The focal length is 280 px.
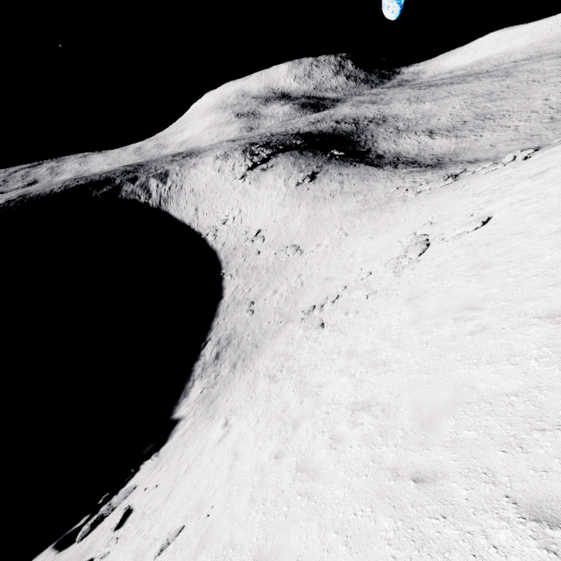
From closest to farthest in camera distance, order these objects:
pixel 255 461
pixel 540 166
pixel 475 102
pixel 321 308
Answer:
pixel 255 461 < pixel 540 166 < pixel 321 308 < pixel 475 102

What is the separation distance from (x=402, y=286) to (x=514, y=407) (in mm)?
10207

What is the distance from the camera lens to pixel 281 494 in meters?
6.95

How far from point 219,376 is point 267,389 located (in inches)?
302

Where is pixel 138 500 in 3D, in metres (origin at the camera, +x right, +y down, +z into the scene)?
(-6.41, 9.92, 12.62)

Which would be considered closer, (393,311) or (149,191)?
(393,311)

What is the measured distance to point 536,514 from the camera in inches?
125

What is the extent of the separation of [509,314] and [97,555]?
16.0m

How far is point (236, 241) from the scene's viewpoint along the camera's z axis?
4791 cm

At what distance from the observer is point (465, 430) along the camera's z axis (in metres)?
4.79

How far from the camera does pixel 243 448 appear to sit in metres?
11.4

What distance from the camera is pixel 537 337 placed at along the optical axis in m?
5.49

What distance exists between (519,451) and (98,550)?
14.8 meters

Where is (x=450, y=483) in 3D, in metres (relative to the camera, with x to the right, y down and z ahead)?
(2.54, 3.02, 4.18)

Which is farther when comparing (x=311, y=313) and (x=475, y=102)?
(x=475, y=102)

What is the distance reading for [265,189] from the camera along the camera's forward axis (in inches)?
2040

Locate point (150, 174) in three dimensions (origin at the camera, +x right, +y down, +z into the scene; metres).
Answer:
(-29.19, -23.69, 62.91)

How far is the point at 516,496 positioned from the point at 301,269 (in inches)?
1147

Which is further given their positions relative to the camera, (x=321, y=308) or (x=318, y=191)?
(x=318, y=191)

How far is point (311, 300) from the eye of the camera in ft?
80.5

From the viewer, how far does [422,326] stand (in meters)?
9.41

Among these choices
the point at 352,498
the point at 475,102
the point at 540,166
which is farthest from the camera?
the point at 475,102

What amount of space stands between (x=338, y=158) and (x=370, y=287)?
4319 centimetres
